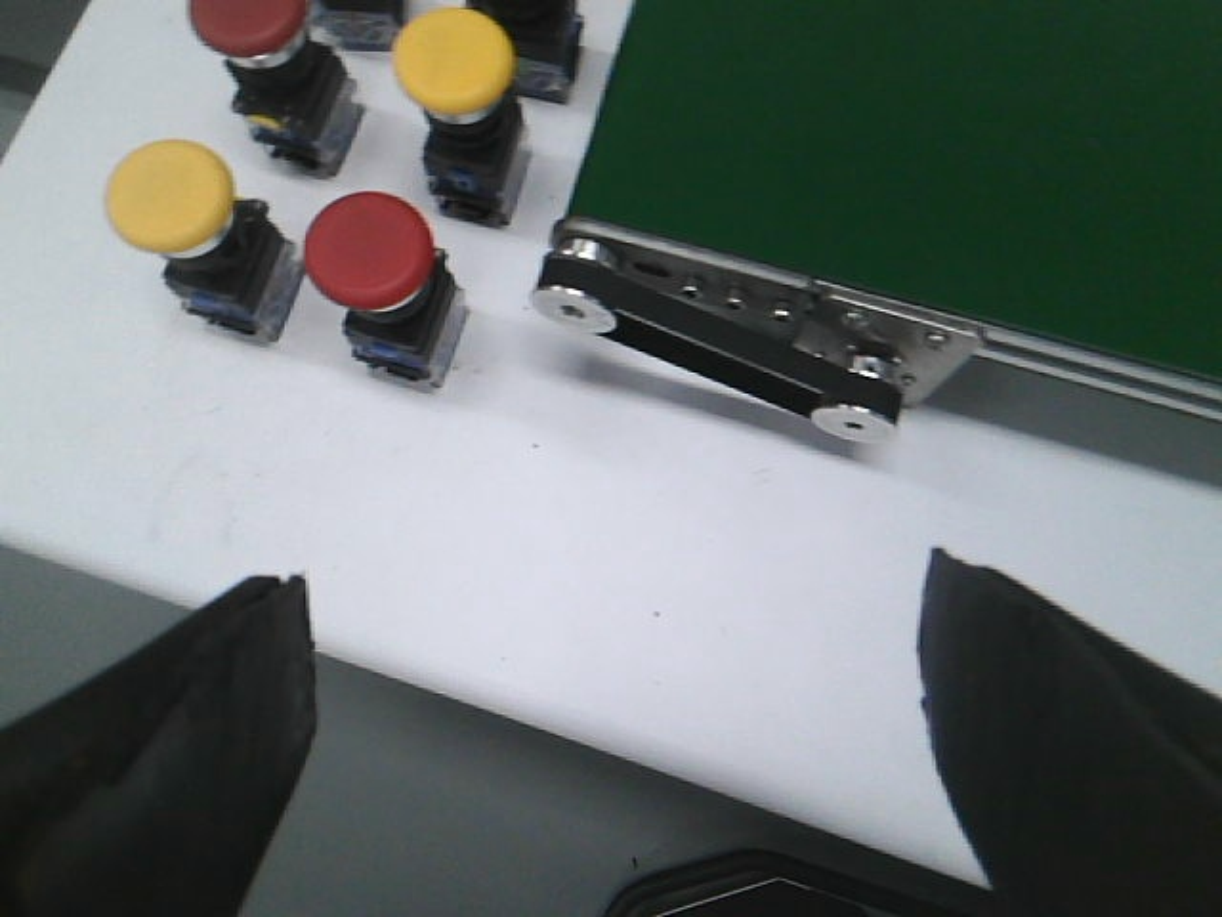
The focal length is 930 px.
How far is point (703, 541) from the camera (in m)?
0.32
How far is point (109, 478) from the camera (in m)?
0.33
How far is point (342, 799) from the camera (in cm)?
104.5
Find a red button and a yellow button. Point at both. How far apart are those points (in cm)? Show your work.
Red button: at (371, 256), depth ≈ 27.5 cm
Yellow button: at (172, 190), depth ≈ 28.0 cm
Difference in the image plane ≈ 6.4 cm
Depth difference = 28.0 - 27.5 = 0.5 cm
Straight-line distance = √(difference in the image plane² + depth difference²) = √(6.4² + 0.5²) = 6.4 cm
